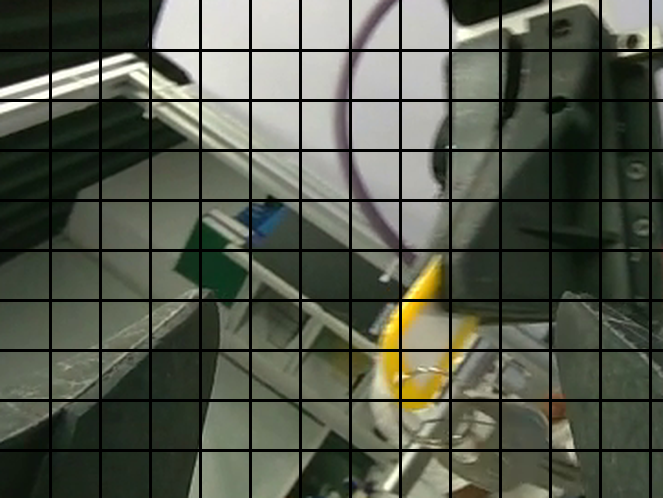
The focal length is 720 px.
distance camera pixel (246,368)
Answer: Approximately 3.46 meters.
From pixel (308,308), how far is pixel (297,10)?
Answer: Approximately 2.26 meters.
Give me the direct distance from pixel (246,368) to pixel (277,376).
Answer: Approximately 0.23 meters.
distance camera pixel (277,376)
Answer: Approximately 3.29 meters.
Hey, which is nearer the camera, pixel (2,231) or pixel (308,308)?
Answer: Pixel (308,308).
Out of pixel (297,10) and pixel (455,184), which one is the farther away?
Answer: Pixel (297,10).
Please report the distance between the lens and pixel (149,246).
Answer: Approximately 3.74 meters.
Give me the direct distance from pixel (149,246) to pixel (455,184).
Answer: Approximately 3.66 meters.
